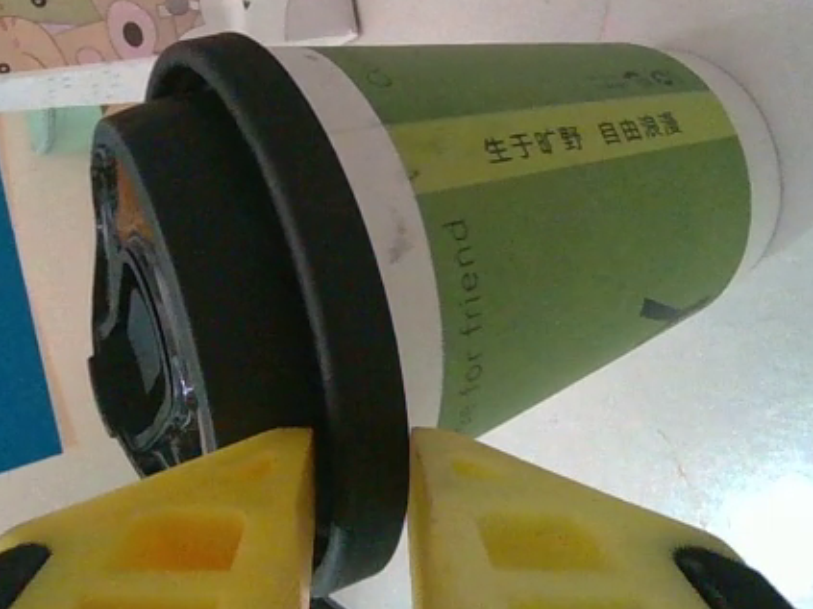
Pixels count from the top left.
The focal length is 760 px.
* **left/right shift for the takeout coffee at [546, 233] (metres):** right: 0.027
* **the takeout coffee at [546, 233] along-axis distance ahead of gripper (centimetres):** 2.8
